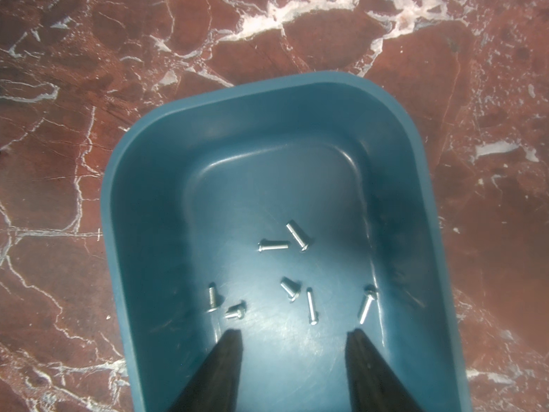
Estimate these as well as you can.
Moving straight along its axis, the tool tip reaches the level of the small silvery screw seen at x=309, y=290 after 7.3 cm.
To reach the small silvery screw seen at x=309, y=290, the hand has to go right.
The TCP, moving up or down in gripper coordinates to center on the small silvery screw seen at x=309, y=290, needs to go 4.7 cm down.
